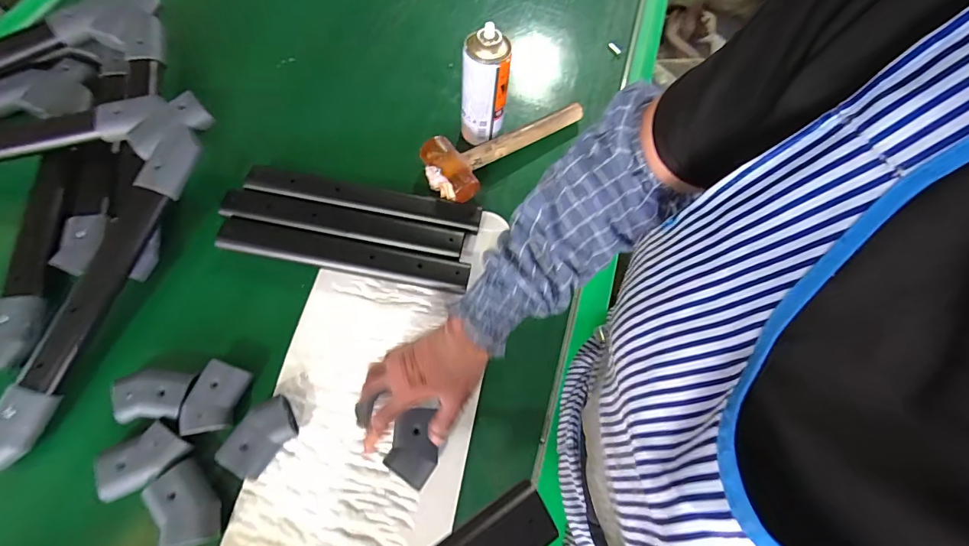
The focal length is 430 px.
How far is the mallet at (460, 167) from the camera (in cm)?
66.7
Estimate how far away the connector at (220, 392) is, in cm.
48.5
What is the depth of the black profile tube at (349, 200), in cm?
61.4
